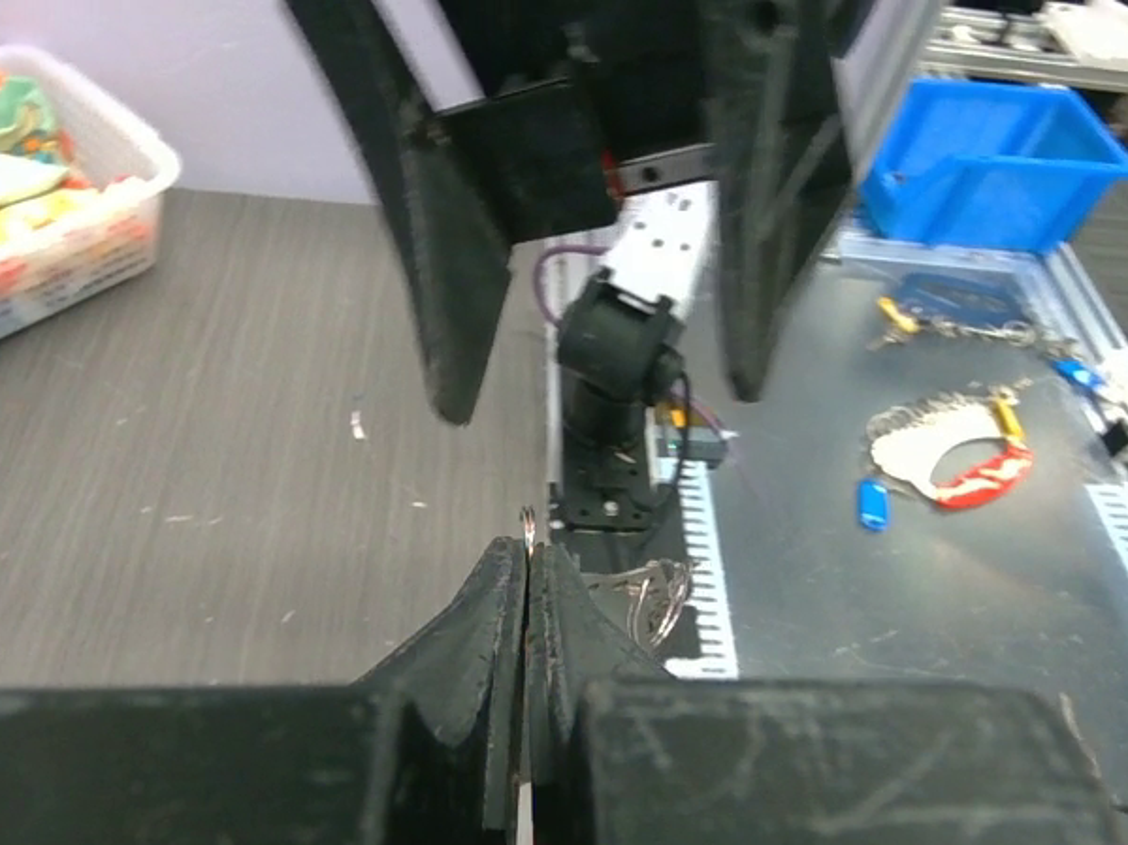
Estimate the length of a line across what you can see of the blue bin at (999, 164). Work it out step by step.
Actual span ≈ 18.0 cm
Opposite edges: (996, 247), (1009, 86)
Span in the image = sqrt((1009 - 996)^2 + (247 - 86)^2) = 162 px
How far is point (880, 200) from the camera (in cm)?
86.9
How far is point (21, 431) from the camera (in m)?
0.61
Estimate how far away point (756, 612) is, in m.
0.58
